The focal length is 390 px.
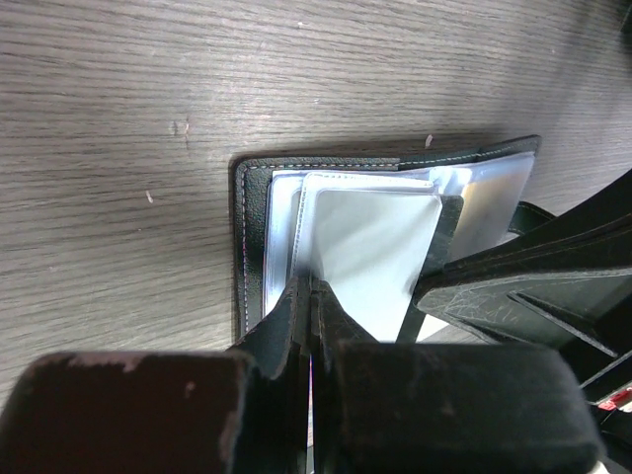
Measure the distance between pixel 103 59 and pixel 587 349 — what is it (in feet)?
0.659

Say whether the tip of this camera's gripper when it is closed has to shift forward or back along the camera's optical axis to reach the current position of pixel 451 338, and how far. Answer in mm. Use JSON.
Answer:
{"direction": "forward", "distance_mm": 129}

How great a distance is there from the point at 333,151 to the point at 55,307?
10.2 cm

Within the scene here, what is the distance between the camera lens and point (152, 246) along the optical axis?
121mm

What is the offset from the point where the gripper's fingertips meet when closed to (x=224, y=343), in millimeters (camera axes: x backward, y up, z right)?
(-8, -24, -34)

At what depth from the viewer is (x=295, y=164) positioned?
0.131 metres

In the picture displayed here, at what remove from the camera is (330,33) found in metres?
0.119

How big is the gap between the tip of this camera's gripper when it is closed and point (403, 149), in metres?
0.068

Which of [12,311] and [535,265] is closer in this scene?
[12,311]

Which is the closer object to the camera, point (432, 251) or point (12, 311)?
point (12, 311)

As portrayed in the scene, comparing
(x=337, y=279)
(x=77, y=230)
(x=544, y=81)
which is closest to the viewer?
(x=77, y=230)

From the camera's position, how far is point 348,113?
137 millimetres

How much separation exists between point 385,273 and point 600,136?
0.201m

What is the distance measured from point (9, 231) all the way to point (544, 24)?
21.5 cm

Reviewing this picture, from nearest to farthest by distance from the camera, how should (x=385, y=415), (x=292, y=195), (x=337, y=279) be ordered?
(x=385, y=415) < (x=292, y=195) < (x=337, y=279)

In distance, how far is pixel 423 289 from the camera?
0.157 metres

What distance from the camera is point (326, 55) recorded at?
0.122m

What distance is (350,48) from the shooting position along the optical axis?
12.5 centimetres

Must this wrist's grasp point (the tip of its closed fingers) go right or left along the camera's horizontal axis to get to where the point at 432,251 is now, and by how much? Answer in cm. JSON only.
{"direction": "right", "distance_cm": 5.1}

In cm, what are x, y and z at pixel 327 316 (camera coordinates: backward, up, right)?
(-9.9, -2.0, 0.3)

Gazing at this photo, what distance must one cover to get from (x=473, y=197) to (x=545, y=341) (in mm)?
72

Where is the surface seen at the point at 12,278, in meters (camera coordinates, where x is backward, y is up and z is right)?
(-0.103, -0.011, -0.082)

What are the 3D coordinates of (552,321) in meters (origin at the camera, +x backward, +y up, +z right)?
(-0.157, -0.034, 0.096)

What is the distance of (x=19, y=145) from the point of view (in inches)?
3.57

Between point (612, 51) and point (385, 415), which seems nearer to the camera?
point (385, 415)

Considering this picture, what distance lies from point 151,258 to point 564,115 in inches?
8.89

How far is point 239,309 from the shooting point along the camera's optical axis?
0.489 ft
